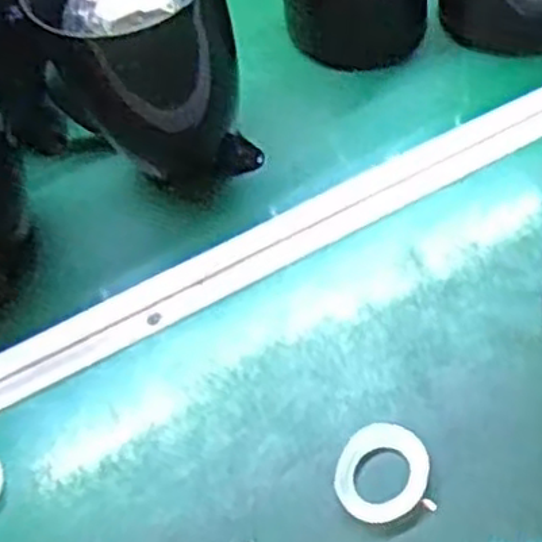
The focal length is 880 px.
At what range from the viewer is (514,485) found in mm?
559

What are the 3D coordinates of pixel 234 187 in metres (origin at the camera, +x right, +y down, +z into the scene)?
(-0.029, -0.068, 0.717)

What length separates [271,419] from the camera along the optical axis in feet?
1.964

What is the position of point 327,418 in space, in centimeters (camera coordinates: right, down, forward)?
(3.9, 9.8, 59.4)

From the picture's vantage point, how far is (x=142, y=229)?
722 millimetres

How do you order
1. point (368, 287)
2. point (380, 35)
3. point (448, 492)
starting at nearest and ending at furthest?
point (448, 492) → point (368, 287) → point (380, 35)

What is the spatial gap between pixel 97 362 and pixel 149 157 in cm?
16.0

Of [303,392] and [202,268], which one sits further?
[202,268]

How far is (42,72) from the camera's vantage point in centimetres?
69.1

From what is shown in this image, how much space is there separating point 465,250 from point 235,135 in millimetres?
204

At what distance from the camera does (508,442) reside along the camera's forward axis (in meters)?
0.570

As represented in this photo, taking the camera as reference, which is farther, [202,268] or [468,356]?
[202,268]

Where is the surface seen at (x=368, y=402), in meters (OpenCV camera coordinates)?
(0.067, 0.089, 0.598)

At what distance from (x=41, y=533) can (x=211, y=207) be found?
26.7 cm

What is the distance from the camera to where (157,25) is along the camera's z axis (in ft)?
1.956

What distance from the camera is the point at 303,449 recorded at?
0.587 m

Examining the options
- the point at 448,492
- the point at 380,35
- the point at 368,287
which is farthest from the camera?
the point at 380,35

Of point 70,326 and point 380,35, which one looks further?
point 380,35

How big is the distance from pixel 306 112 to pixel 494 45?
0.618 feet

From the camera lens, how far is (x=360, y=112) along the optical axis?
752mm

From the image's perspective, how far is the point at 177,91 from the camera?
626 mm

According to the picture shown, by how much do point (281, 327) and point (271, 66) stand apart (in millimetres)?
241

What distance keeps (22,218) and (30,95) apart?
9.5 centimetres
